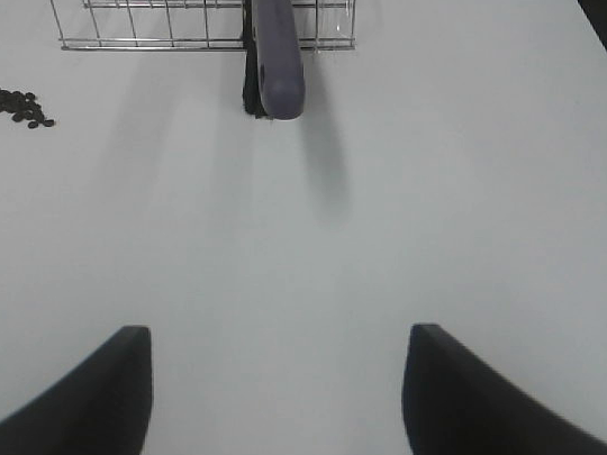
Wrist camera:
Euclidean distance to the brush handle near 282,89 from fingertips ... 0.24 meters
